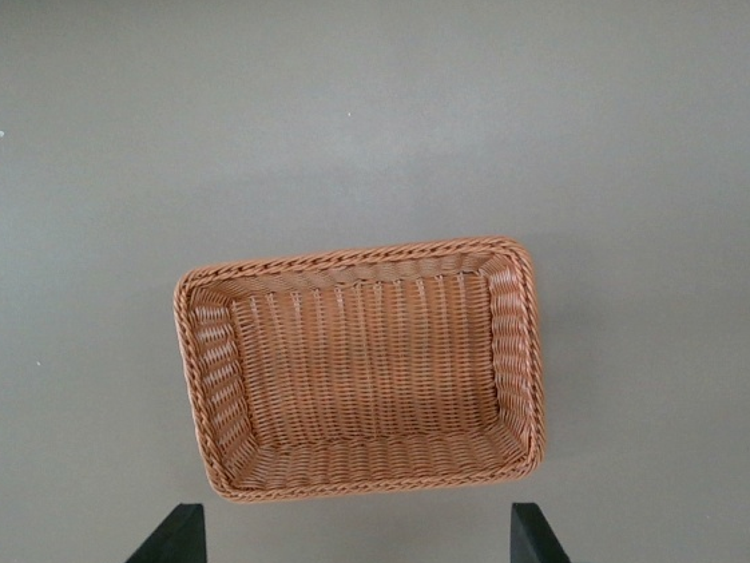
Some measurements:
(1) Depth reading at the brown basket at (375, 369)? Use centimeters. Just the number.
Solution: 55.9
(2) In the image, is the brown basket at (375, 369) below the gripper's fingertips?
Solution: no
